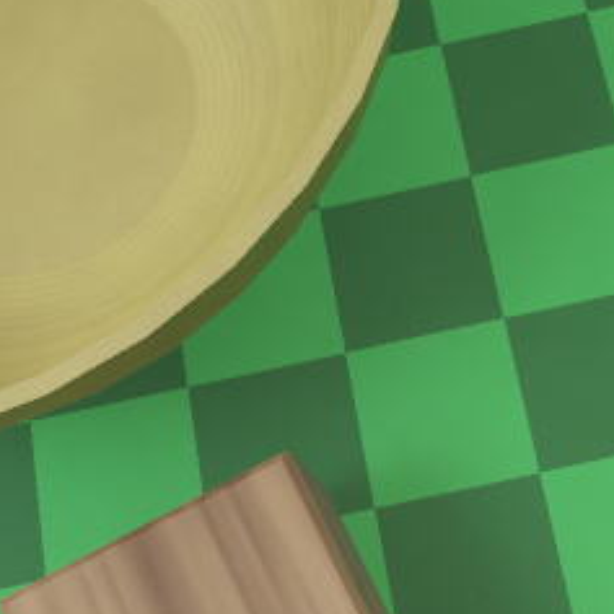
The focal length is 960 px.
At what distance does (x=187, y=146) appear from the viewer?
20.7 centimetres

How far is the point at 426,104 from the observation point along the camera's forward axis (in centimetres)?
20.4

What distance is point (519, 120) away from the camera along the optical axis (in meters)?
0.20

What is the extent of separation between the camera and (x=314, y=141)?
139 mm

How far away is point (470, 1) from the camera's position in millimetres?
212

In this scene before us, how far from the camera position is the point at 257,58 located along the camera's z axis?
207 millimetres

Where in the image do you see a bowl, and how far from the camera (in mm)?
(42, 58), 223 mm

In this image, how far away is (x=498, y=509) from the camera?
16.9 cm
